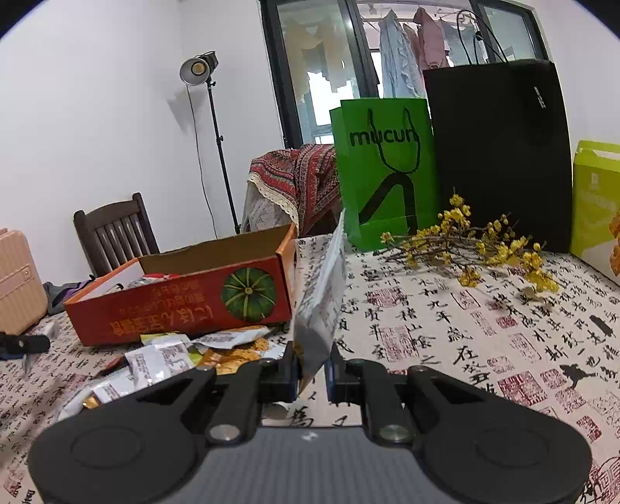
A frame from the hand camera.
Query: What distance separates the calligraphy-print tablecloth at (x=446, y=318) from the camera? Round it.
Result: 28 centimeters
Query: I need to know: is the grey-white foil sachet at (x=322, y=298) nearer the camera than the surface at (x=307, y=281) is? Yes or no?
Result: yes
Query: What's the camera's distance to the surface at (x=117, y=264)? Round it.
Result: 95 centimeters
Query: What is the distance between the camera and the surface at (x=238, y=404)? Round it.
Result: 7 centimeters
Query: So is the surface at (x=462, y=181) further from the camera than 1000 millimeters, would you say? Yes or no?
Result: no
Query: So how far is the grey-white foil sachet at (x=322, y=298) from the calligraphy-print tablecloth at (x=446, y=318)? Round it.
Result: 23 centimeters
